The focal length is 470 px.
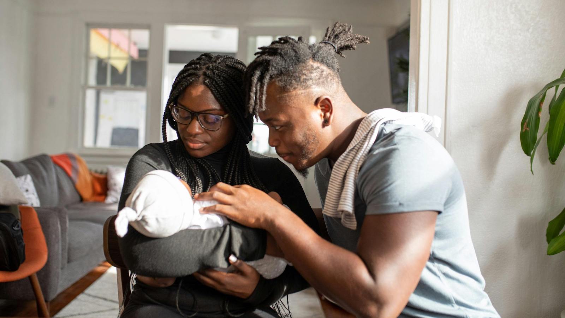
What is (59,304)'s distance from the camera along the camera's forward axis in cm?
314

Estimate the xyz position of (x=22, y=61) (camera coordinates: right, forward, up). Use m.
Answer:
(-3.21, 5.73, 1.20)

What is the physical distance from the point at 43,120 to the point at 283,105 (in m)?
5.84

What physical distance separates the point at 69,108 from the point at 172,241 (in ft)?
18.6

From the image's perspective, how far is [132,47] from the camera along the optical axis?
606 centimetres

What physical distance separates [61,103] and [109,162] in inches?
38.5

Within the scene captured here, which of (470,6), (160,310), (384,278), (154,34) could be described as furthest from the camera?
(154,34)

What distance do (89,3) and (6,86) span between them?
144 centimetres

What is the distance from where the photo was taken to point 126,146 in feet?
19.9

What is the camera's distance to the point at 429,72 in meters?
1.69

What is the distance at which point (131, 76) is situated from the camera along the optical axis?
240 inches

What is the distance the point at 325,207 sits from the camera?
1.12 m

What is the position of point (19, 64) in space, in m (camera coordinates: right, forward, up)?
(-3.21, 5.68, 1.15)

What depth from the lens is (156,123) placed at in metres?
5.91

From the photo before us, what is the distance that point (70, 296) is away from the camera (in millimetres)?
3318

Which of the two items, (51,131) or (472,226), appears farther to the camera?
(51,131)

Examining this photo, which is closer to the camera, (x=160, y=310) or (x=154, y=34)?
(x=160, y=310)

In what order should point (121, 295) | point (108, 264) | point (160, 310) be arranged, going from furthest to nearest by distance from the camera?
point (108, 264)
point (121, 295)
point (160, 310)

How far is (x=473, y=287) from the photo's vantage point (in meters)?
1.07

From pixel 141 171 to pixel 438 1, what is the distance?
1216 millimetres

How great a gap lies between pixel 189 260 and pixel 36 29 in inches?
240

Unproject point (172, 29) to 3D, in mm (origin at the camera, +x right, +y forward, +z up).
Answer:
(-1967, 8344, 2329)

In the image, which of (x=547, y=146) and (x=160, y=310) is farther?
(x=547, y=146)
